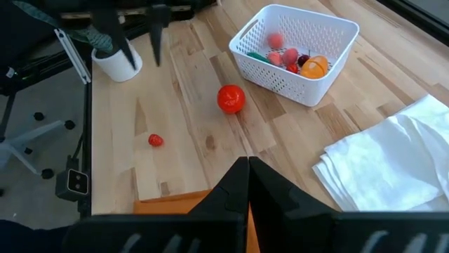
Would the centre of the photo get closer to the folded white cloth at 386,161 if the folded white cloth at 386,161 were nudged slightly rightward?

No.

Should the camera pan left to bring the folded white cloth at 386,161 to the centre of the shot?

No.

